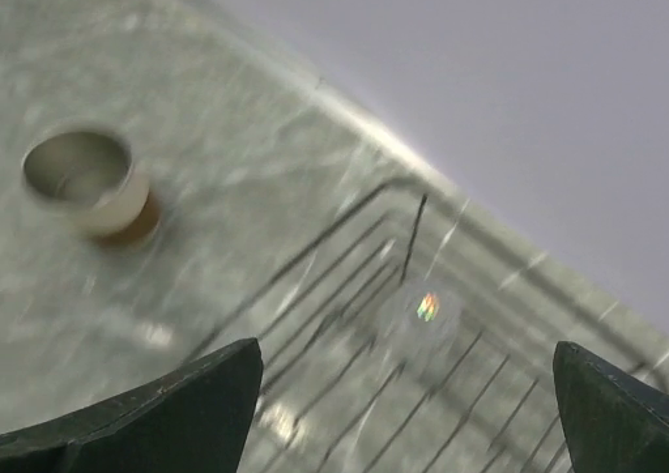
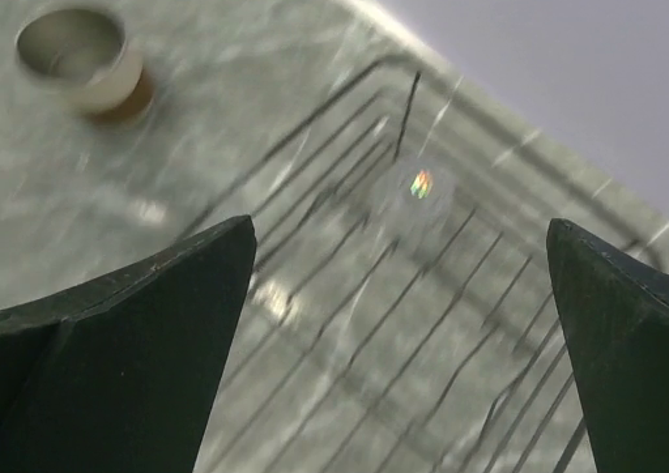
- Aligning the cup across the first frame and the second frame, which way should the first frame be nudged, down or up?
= up
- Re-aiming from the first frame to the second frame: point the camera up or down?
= down
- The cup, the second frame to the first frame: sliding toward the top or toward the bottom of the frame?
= toward the bottom
